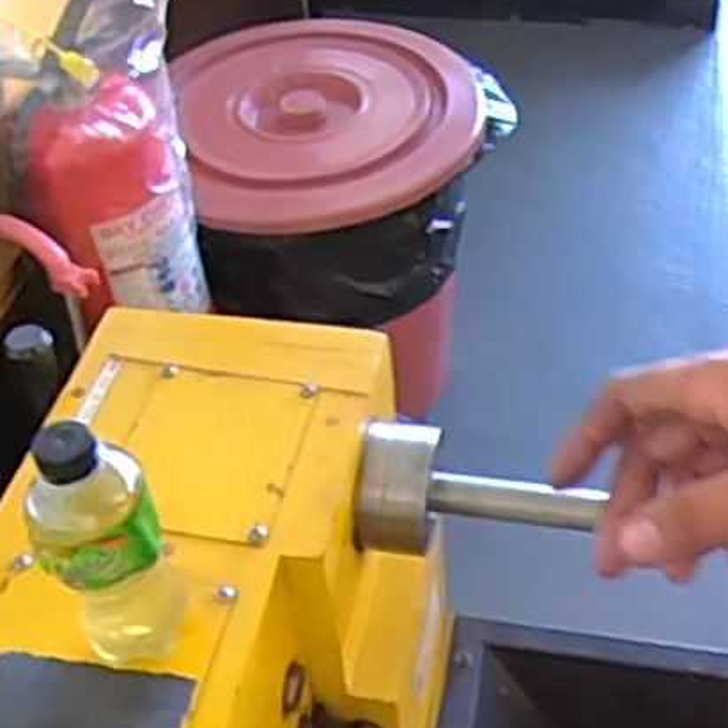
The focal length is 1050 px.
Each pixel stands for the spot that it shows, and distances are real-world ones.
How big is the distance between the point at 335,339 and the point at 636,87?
5.509 feet

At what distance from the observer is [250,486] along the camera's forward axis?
702 millimetres

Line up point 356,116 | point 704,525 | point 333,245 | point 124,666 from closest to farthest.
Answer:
point 704,525 < point 124,666 < point 333,245 < point 356,116

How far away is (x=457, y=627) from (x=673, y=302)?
983 millimetres

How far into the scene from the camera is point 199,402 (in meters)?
0.738

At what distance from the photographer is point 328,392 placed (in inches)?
28.31

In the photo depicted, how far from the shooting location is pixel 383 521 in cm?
71.3

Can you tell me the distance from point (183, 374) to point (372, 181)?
2.050ft

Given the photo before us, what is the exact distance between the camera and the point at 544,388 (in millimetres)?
1703

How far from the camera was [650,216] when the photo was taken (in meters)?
1.950

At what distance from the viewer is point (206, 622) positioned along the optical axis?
0.611 meters

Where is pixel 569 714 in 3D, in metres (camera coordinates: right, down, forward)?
(0.196, 0.334, 1.012)

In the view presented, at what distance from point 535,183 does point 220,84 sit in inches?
29.49

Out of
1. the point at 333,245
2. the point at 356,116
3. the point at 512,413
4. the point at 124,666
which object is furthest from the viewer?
the point at 512,413

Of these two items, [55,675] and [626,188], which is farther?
[626,188]

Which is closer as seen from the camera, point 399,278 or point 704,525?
point 704,525

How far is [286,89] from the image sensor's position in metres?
1.452

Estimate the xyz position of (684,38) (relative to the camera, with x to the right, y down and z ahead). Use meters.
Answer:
(0.751, -0.763, 2.390)

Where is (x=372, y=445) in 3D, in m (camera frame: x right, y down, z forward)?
(0.006, 0.056, 0.732)

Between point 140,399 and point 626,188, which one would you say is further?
point 626,188

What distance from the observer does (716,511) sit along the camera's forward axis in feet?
1.159

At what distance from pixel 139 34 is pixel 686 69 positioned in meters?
1.598

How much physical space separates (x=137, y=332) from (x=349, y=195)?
22.38 inches
